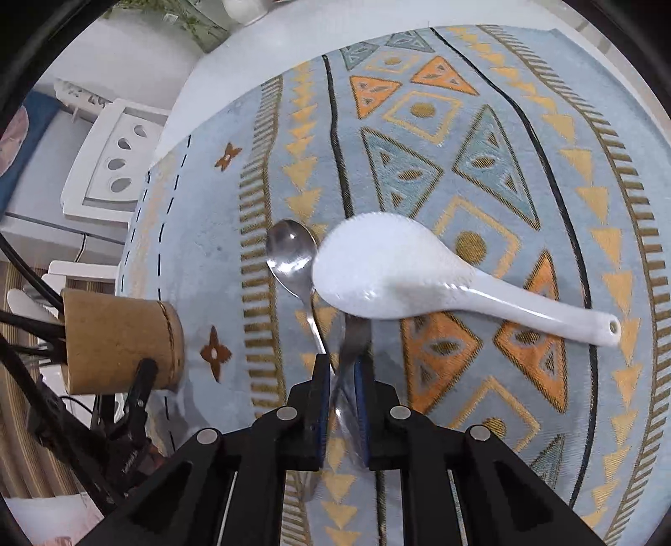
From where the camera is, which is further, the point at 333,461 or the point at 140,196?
the point at 140,196

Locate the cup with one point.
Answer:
[113, 336]

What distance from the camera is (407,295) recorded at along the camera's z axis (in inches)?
4.91

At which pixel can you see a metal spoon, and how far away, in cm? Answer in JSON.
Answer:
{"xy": [292, 252], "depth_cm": 16.6}

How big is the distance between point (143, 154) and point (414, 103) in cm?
63.6

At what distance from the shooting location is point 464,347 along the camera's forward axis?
0.393ft

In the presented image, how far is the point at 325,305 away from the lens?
0.153m

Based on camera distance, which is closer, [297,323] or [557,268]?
[557,268]

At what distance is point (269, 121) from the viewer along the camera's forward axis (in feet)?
0.694

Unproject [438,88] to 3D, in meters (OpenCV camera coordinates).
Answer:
(0.075, -0.154, 0.133)

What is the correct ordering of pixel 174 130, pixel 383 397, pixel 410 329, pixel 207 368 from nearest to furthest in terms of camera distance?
pixel 383 397 → pixel 410 329 → pixel 207 368 → pixel 174 130

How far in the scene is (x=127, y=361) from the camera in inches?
6.25

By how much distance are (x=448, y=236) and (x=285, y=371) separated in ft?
0.418

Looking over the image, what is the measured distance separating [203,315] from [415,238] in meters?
0.178

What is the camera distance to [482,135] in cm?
11.7

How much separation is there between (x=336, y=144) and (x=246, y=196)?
0.087 meters

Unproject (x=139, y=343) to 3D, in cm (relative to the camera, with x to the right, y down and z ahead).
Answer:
(-16.9, 3.9, 17.3)

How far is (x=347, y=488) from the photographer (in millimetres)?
134

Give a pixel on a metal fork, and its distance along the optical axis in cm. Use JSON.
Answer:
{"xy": [357, 332], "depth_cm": 14.4}

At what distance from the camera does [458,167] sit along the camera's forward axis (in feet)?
0.413
